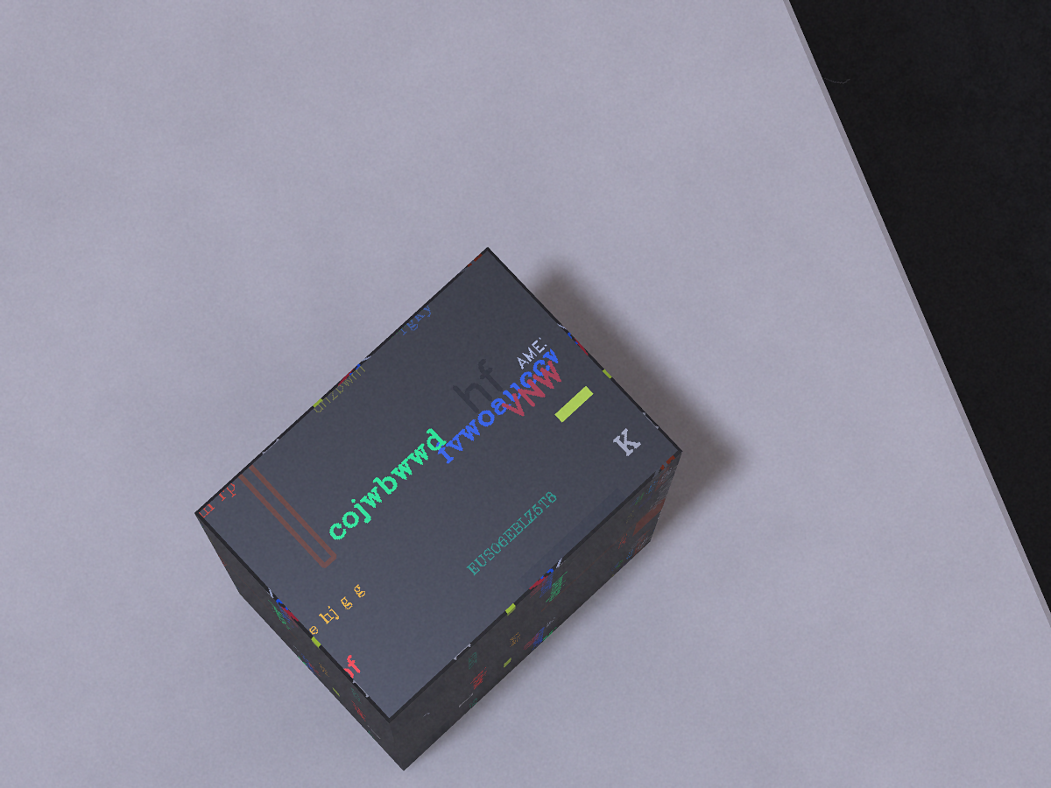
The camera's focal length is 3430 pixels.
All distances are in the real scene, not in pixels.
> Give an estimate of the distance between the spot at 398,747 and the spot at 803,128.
Approximately 227 millimetres.
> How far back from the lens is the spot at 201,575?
The spot at 201,575 sits about 944 millimetres away.
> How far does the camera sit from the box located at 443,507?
Somewhere near 792 millimetres.
